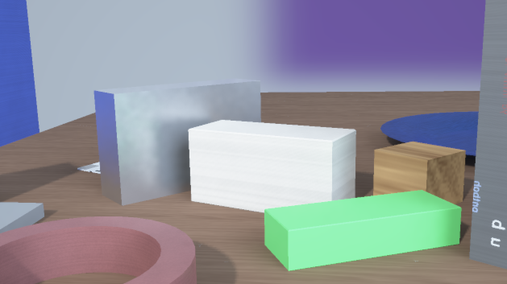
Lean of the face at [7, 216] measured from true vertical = 90°
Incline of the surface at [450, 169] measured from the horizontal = 90°
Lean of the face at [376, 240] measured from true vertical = 0°
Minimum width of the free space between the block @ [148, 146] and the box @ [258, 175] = 0.8 centimeters
